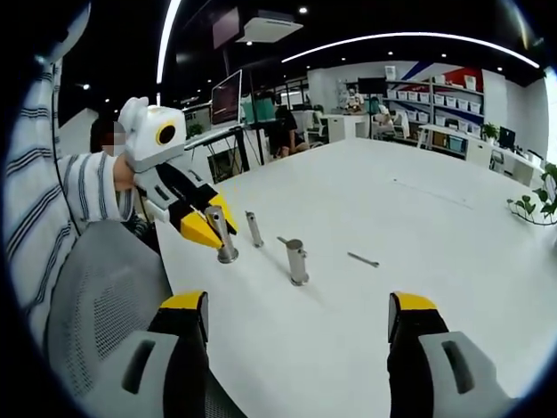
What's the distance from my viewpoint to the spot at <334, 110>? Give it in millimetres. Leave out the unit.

4761

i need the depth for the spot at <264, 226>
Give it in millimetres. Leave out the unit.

372

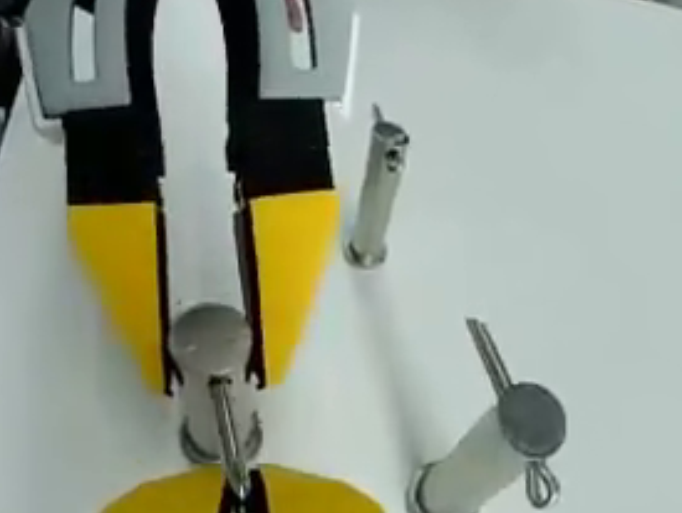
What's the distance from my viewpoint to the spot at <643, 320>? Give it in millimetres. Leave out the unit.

225

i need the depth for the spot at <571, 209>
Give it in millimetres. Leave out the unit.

271

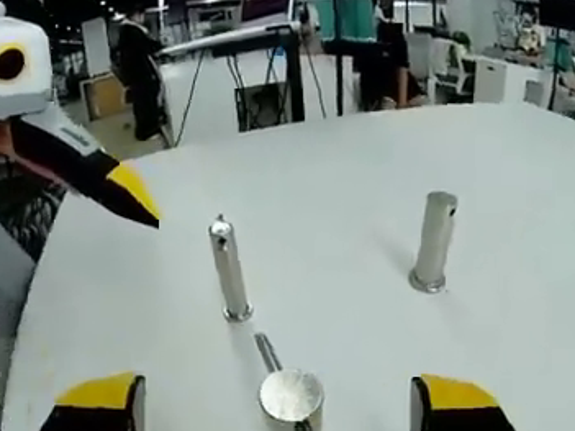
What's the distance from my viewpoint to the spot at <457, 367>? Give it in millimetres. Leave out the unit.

164

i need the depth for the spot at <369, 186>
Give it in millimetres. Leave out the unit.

367

